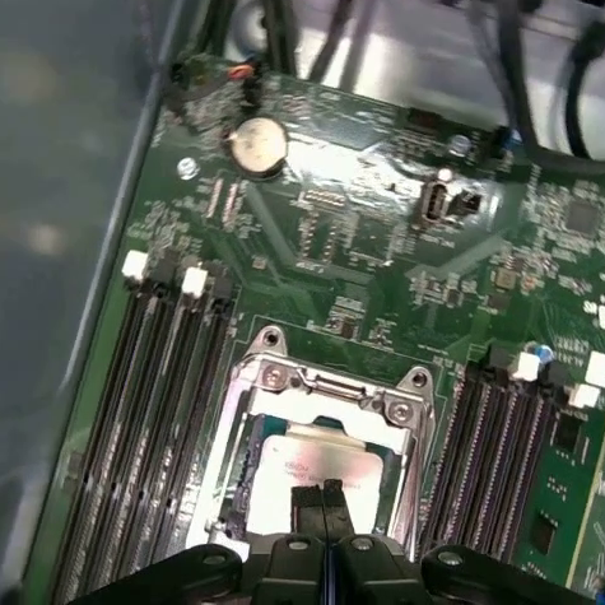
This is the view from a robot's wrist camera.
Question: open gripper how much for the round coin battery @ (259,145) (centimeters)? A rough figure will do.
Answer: About 2 cm.

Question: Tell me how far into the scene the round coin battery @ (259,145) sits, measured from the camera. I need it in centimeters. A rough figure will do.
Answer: About 18 cm.

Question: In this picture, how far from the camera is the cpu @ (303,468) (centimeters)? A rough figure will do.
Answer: About 17 cm.

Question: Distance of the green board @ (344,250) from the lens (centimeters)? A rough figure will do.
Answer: About 19 cm.

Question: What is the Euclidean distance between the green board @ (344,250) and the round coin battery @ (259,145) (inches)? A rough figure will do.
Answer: About 2 in.

